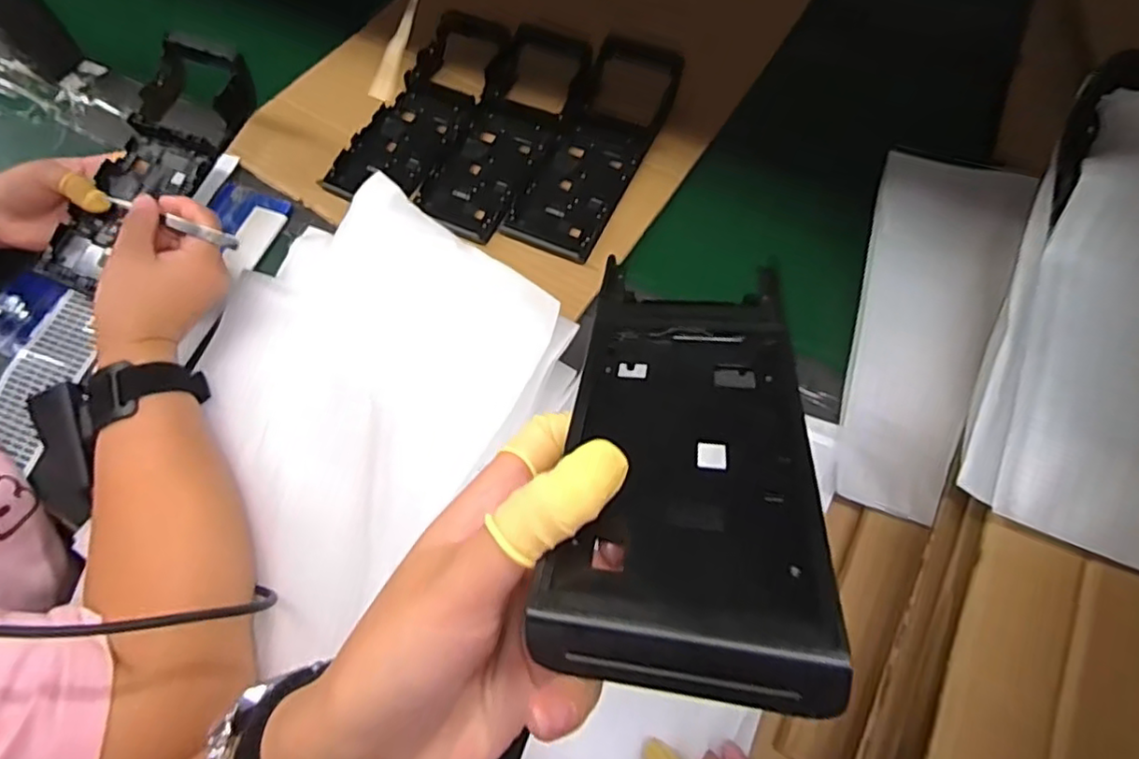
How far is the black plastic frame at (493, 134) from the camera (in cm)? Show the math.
Edges: (560, 33), (453, 231)
Physical size ~ 19.9 cm
Size in the image = sqrt((560 - 453)**2 + (231 - 33)**2) = 225 px
Focal length ~ 640 px
Depth = focal length * physical size / size in the image = 640 * 19.9 / 225 = 56.6 cm
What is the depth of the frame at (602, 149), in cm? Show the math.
Edges: (654, 45), (541, 249)
Physical size ~ 20.0 cm
Size in the image = sqrt((654 - 541)**2 + (249 - 45)**2) = 233 px
Depth = focal length * physical size / size in the image = 640 * 20.0 / 233 = 54.9 cm
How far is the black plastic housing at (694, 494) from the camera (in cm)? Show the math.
Edges: (764, 267), (764, 711)
Physical size ~ 15.3 cm
Size in the image = 711 - 267 = 444 px
Depth = focal length * physical size / size in the image = 640 * 15.3 / 444 = 22.1 cm
